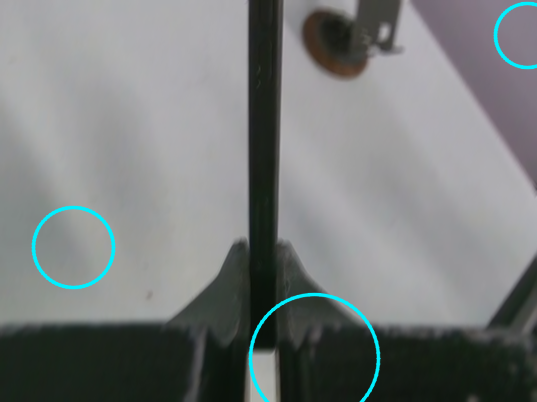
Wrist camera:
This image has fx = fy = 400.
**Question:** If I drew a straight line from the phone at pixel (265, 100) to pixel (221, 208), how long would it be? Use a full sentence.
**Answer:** The Euclidean distance from the phone at pixel (265, 100) to pixel (221, 208) measures 26.4 cm.

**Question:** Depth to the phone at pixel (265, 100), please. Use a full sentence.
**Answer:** The z-distance from the camera to the phone at pixel (265, 100) is 9.6 cm.

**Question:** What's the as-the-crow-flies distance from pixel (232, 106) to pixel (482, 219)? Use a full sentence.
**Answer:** Pixel (482, 219) lies at a distance from pixel (232, 106) of about 35.1 cm.

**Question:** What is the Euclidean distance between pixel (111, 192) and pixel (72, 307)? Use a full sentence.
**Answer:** The vector from pixel (111, 192) to pixel (72, 307) has a length of 9.1 cm.

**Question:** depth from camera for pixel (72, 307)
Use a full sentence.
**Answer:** From the lens, pixel (72, 307) is about 28.3 cm away.

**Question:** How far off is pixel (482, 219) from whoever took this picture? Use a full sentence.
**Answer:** The scene depth at pixel (482, 219) is 50.5 cm.

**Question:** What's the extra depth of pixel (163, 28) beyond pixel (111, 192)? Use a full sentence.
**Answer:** Pixel (163, 28) is more remote from the camera than pixel (111, 192) by 6.5 cm.

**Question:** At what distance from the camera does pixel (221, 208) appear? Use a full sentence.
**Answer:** Pixel (221, 208) lies at roughly 35.5 cm from the camera.

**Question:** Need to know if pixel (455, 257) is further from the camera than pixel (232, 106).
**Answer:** Yes.

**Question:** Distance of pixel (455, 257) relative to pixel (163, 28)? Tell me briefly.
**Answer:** Straight-line distance, pixel (163, 28) to pixel (455, 257): 40.7 cm.

